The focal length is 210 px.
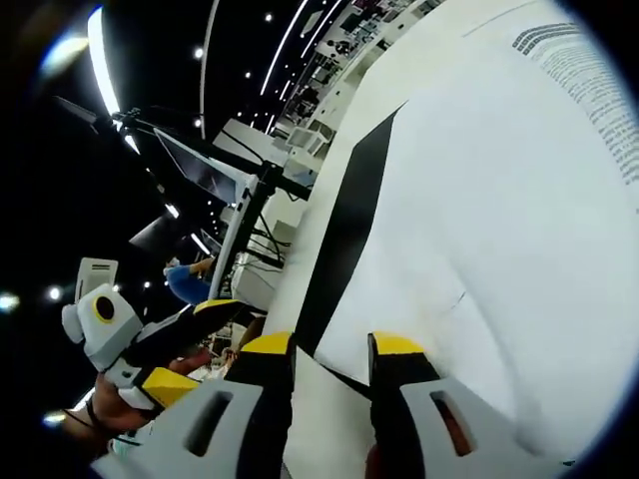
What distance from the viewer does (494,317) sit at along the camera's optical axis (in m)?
0.060

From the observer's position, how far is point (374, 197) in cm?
20.4

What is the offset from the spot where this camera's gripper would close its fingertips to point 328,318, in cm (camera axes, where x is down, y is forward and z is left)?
(0.6, 5.8, 0.2)

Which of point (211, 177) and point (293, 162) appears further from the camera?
point (293, 162)

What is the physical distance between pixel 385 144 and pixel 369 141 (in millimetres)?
64

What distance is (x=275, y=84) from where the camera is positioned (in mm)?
4078

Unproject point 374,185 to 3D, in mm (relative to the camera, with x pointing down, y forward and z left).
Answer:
(-62, 214, -51)

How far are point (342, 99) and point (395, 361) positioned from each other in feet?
8.486

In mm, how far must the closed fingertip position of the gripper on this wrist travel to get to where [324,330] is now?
58

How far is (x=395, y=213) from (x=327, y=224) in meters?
0.149

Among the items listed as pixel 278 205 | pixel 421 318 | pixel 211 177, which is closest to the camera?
pixel 421 318

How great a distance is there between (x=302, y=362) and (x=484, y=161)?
0.233 metres

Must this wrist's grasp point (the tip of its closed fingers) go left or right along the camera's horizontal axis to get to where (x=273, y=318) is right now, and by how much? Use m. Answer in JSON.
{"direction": "left", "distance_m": 0.101}

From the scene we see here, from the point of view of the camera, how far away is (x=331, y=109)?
2194 millimetres

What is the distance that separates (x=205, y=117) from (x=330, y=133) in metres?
2.673

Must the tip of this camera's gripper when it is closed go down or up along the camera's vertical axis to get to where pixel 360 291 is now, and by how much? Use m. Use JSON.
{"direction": "up", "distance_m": 0.025}

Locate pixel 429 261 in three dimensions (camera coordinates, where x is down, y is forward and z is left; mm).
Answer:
(10, 107, -57)

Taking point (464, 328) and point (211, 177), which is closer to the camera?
point (464, 328)

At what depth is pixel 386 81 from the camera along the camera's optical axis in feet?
1.160

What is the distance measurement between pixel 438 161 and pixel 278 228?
5.883 ft

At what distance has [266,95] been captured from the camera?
418.3cm

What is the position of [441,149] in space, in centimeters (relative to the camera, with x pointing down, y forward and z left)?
(-7.1, 13.0, -8.6)

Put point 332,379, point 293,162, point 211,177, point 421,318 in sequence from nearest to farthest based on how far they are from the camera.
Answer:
1. point 421,318
2. point 332,379
3. point 211,177
4. point 293,162

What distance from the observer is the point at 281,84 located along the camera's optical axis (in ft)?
13.531

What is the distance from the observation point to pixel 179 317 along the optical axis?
15.4 centimetres

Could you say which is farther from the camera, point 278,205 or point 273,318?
point 278,205

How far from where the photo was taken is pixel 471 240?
8.6cm
